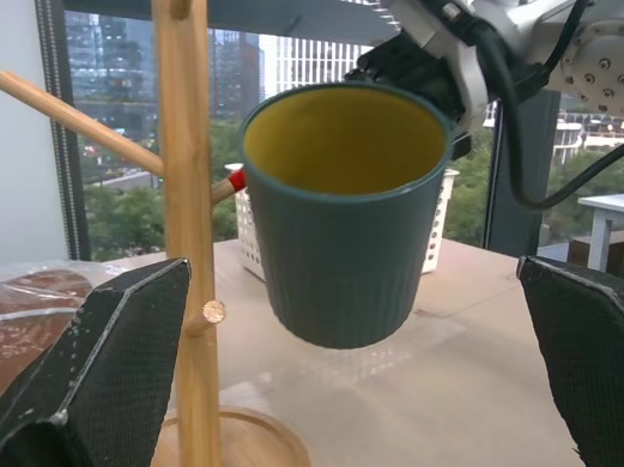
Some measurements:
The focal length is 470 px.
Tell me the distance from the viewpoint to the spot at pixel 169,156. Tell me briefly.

Around 0.199 m.

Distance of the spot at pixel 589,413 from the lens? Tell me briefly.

Maybe 0.075 m.

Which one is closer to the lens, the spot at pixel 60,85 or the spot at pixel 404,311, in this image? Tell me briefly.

The spot at pixel 404,311 is nearer the lens.

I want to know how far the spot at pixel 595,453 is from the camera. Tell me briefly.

Close to 0.074 m.

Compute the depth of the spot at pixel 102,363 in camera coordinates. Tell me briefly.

Somewhere near 0.063 m.

